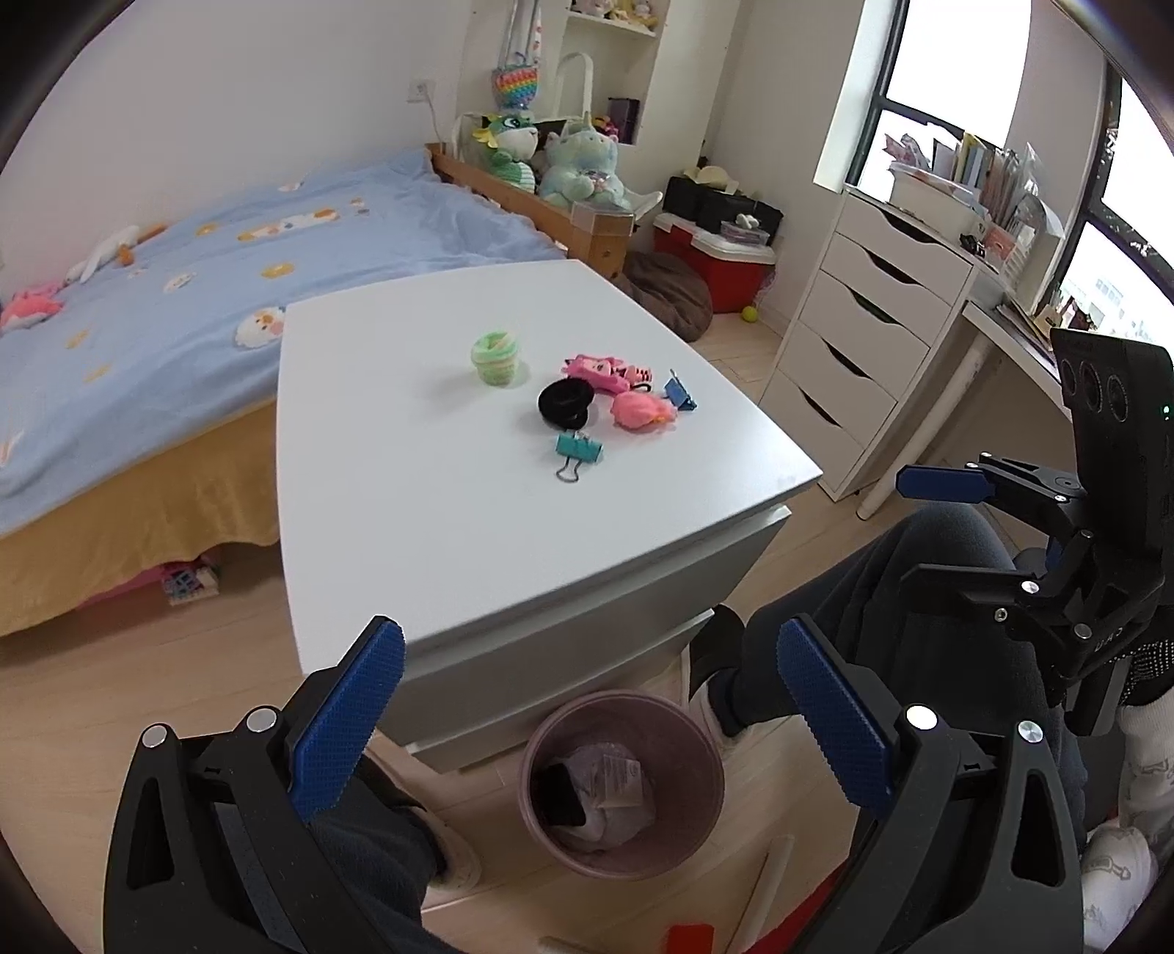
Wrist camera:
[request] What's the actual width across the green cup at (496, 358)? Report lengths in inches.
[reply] 1.2 inches.
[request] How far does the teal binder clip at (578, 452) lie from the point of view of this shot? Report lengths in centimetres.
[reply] 26.7 centimetres.
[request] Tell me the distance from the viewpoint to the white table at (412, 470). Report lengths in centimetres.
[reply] 24.4 centimetres.
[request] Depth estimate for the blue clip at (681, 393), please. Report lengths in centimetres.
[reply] 31.9 centimetres.
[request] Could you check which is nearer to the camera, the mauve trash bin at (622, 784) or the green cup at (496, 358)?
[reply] The green cup.
